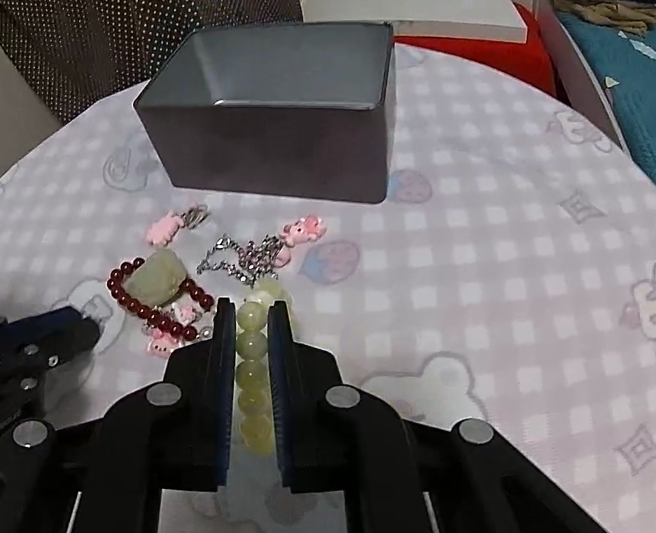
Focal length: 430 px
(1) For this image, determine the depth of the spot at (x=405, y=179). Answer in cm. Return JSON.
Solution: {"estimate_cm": 25.8}
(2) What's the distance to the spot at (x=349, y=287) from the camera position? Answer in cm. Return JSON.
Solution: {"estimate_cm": 22.3}
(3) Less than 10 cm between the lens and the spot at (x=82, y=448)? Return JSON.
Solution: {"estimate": true}
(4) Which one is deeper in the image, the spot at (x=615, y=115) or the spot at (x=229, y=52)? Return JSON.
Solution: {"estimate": "spot at (x=615, y=115)"}
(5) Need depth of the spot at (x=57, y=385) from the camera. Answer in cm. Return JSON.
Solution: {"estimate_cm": 19.9}
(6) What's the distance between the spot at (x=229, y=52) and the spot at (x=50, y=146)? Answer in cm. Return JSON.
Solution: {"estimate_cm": 19.4}
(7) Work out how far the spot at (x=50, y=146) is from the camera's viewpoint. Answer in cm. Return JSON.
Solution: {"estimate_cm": 32.1}
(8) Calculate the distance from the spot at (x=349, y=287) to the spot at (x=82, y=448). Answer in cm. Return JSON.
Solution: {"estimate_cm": 17.0}
